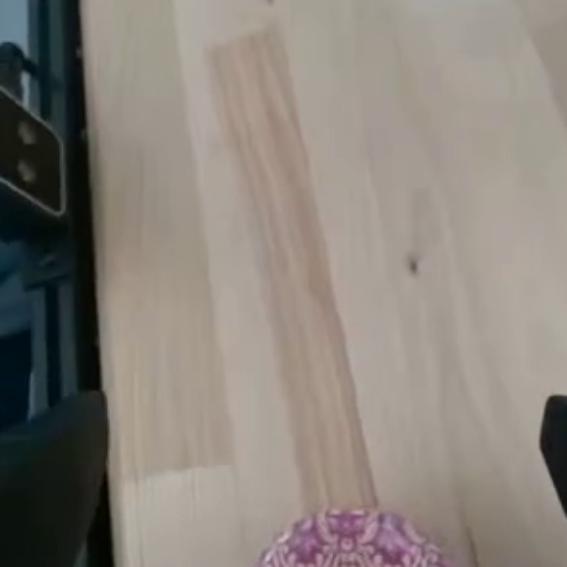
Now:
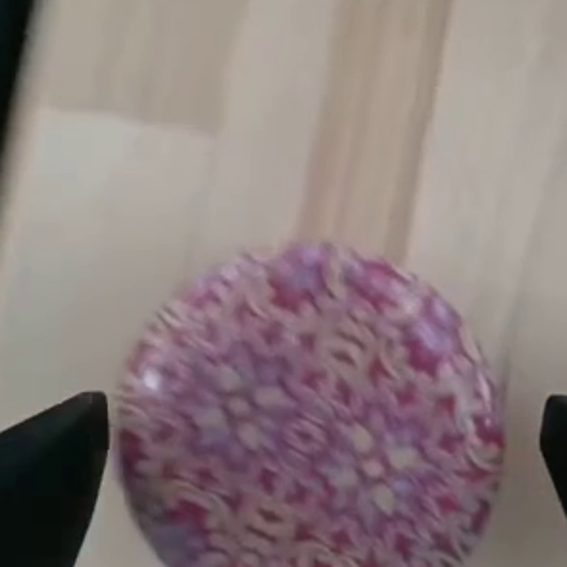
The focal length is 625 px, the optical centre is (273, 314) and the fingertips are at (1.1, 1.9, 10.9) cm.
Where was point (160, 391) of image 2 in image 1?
out of view
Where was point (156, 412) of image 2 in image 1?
out of view
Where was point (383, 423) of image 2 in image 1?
out of view
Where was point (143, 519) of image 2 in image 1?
out of view
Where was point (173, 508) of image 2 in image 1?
out of view
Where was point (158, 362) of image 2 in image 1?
out of view
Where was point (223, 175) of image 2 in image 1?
[248, 482]
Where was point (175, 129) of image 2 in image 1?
[208, 464]
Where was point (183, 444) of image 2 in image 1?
out of view
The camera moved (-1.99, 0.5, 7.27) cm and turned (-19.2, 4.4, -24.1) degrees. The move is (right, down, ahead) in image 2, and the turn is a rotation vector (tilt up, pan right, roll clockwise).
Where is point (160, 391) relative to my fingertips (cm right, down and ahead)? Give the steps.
Same point in image 1: out of view, so can't triangulate
Estimated depth ≈ 9.1 cm
Right of the camera = (x - centre x) × depth / focal length = (160 - 273) × 9.1 / 625 = -1.6 cm
Down from the camera = (y - centre y) × depth / focal length = (391 - 314) × 9.1 / 625 = 1.1 cm
Offset = (right, down, depth) - fingertips = (-1.6, 1.1, 9.1) - (1.1, 1.9, 10.9) = (-2.7, -0.8, -1.8) cm
Is that point where the fingertips would close? maybe
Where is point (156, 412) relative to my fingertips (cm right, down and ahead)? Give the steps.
Same point in image 1: out of view, so can't triangulate
Estimated depth ≈ 9.1 cm
Right of the camera = (x - centre x) × depth / focal length = (156 - 273) × 9.1 / 625 = -1.7 cm
Down from the camera = (y - centre y) × depth / focal length = (412 - 314) × 9.1 / 625 = 1.4 cm
Offset = (right, down, depth) - fingertips = (-1.7, 1.4, 9.1) - (1.1, 1.9, 10.9) = (-2.8, -0.5, -1.8) cm
Is that point where the fingertips would close? maybe
